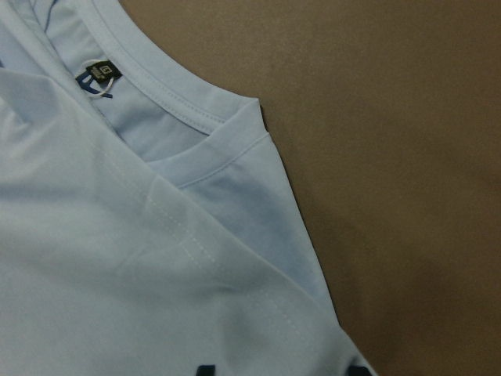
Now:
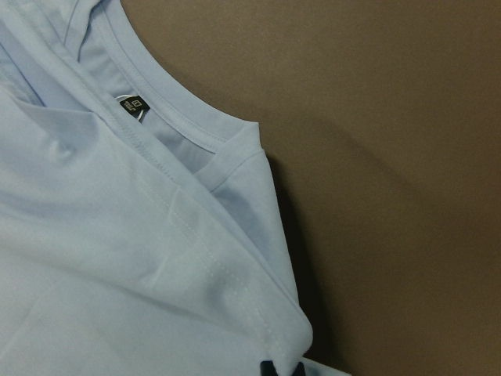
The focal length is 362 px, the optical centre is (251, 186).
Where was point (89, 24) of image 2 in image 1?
out of view
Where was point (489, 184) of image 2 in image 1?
out of view
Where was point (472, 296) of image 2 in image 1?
out of view
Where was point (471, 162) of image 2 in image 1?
out of view
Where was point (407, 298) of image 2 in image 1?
out of view
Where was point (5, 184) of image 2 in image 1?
out of view
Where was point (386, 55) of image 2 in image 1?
out of view
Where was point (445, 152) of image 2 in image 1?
out of view
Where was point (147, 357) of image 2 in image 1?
out of view
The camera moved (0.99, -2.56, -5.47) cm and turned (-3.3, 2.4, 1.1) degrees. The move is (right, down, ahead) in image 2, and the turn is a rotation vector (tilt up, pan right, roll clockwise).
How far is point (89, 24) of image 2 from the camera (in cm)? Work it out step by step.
In image 1: out of view, so can't triangulate
Depth ≈ 28.1 cm
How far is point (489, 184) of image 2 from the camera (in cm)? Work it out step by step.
In image 1: out of view, so can't triangulate
Depth ≈ 19.3 cm
